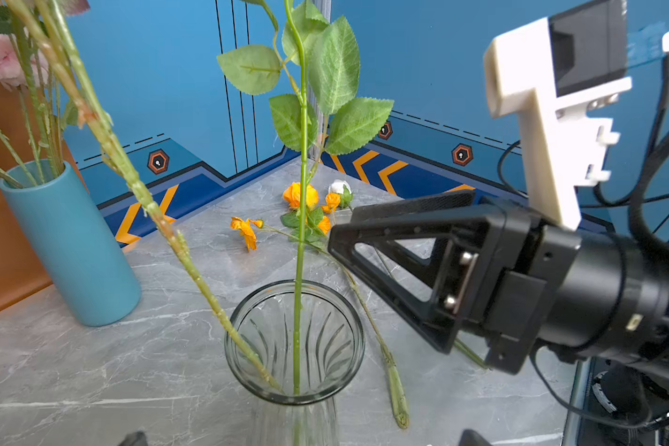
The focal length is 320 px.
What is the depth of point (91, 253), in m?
0.41
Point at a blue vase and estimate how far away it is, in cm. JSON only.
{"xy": [57, 214], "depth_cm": 36.4}
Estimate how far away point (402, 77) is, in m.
0.71
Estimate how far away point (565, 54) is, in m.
0.13
